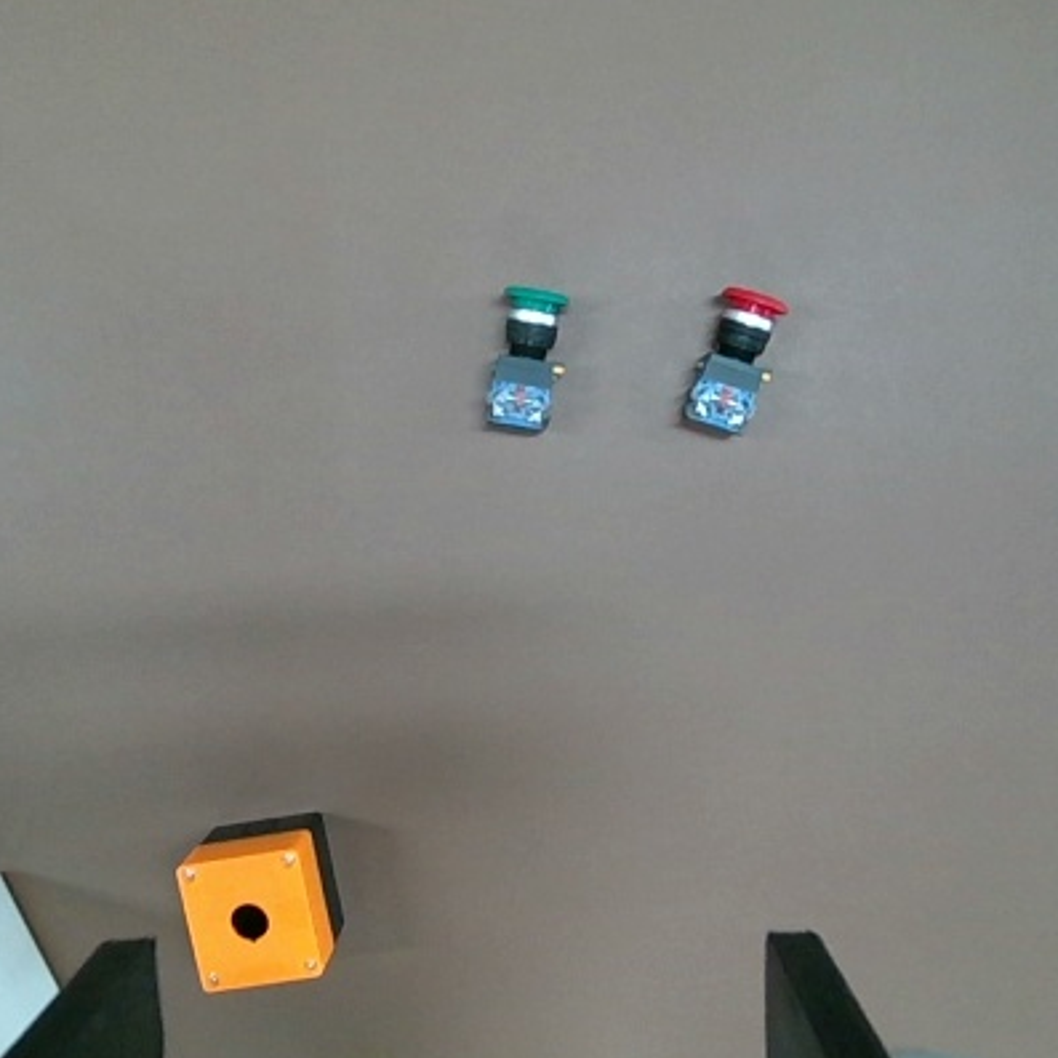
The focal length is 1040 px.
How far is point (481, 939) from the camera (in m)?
0.648
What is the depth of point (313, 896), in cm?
59.3
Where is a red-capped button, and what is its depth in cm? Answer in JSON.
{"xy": [747, 299], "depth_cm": 56.7}
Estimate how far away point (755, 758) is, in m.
0.628
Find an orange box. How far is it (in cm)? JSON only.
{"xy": [262, 904], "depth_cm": 58.1}
